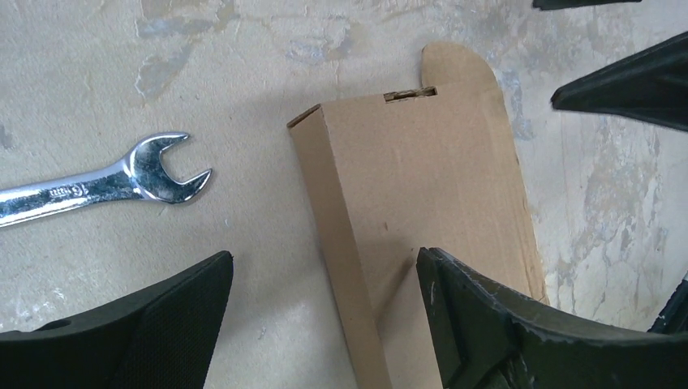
### what's the side-to-side gap from the fingers to the plain brown corrugated cardboard box near column 407, row 153
Tell me briefly.
Roughly 3.4 cm right.

### Approach-axis distance from fingertips to the plain brown corrugated cardboard box near column 407, row 153, please. Tell me briefly.
Roughly 3.9 cm ahead of the tips.

